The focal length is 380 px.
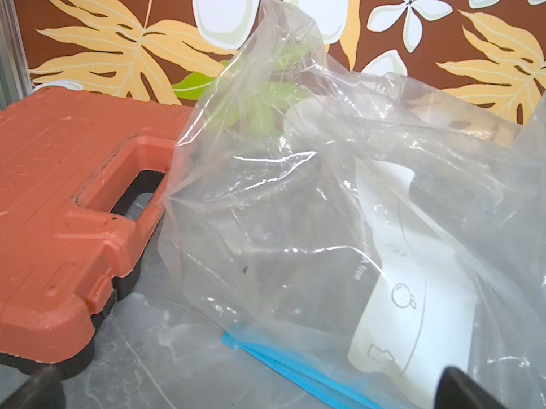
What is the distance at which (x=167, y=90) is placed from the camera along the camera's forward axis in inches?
19.47

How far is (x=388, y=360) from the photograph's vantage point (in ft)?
0.553

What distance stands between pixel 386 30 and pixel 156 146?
0.316 metres

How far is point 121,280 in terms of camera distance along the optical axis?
252mm

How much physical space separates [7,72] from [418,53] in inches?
20.27

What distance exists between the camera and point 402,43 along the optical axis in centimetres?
47.5

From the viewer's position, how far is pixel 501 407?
0.085 metres

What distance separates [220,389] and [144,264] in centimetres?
11.4

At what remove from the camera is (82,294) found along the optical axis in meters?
0.216

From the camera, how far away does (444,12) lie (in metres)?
0.456

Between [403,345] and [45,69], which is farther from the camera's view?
[45,69]

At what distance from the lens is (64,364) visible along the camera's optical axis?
0.208m

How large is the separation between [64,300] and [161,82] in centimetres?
35.4

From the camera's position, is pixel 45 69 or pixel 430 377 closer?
pixel 430 377

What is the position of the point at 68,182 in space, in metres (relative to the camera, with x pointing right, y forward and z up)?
(-0.154, 0.273, 0.016)

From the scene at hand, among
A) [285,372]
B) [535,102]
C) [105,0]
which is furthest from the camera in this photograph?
[535,102]

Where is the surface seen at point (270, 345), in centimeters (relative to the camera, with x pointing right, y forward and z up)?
(-0.3, 22.8, -7.6)

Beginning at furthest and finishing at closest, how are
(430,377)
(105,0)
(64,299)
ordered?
(105,0) → (64,299) → (430,377)

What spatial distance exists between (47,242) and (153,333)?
0.290ft

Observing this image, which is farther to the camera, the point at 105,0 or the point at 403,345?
the point at 105,0

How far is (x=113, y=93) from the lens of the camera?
492mm

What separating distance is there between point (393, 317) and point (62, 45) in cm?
48.8

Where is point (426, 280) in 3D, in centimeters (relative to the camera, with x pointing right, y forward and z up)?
(6.7, 17.5, -3.1)
